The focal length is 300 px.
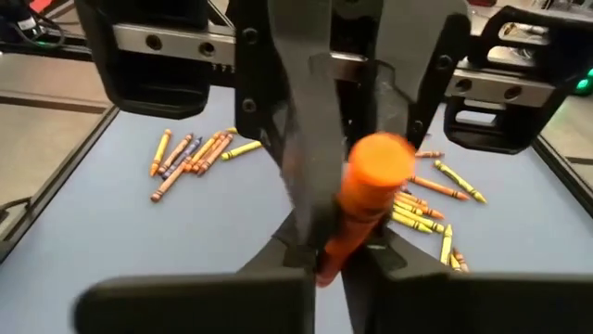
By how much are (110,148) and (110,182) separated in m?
0.066

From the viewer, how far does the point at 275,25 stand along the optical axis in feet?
0.289

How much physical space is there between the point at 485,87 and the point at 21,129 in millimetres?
1956

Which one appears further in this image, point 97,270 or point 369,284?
point 97,270

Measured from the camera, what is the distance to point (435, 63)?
0.336 ft

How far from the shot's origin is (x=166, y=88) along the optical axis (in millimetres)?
135

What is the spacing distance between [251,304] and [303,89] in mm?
57

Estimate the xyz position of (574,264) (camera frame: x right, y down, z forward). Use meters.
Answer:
(0.346, 0.124, 0.371)

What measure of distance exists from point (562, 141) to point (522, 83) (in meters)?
2.894

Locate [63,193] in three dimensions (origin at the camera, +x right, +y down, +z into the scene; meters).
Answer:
(-0.275, 0.034, 0.356)

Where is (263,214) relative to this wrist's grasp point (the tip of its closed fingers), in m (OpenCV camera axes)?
(-0.049, 0.042, 0.260)

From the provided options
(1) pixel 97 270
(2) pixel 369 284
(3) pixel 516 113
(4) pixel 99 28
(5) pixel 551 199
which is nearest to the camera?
(2) pixel 369 284

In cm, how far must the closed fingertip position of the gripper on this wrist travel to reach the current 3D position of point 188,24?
9.1

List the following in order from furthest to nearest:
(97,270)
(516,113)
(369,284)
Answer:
(97,270), (516,113), (369,284)

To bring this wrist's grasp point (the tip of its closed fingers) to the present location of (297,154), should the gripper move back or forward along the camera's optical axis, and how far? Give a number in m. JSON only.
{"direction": "back", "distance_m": 0.030}

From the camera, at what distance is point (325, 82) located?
80 mm

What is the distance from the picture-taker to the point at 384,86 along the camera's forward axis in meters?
0.092

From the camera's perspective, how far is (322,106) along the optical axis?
2.96 inches

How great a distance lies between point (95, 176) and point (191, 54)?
34.3cm

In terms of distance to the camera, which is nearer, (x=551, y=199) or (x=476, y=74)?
(x=476, y=74)

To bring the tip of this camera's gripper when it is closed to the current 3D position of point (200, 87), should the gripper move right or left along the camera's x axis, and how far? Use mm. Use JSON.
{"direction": "left", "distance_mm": 53}

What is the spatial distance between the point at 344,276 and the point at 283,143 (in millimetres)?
45

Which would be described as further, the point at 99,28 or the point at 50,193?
the point at 50,193

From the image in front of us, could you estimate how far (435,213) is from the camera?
0.396m

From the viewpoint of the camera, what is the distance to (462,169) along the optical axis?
0.480 m

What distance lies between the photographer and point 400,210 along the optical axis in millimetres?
393

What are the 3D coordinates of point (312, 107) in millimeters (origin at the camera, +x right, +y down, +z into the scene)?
(4, -14, 75)
